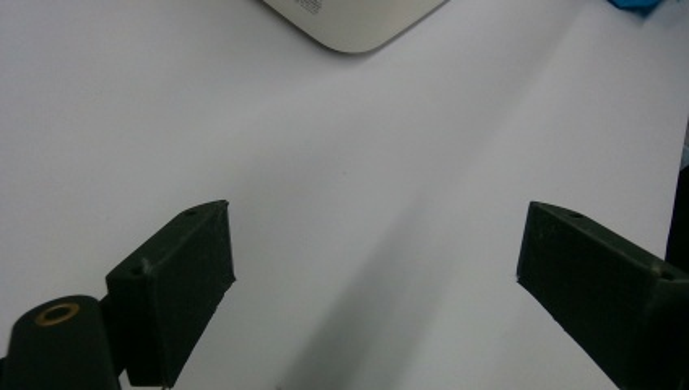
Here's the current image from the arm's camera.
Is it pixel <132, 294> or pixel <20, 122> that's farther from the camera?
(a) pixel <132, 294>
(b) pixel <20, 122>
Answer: b
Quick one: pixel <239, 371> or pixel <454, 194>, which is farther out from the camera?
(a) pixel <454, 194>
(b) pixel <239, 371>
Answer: a
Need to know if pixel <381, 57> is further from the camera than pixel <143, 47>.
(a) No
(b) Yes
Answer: b
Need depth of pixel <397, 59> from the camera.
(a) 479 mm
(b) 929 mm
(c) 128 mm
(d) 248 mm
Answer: d
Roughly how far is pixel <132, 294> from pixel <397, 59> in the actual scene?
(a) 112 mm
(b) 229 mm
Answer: b
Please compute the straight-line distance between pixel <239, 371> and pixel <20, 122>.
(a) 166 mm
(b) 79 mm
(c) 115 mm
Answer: a
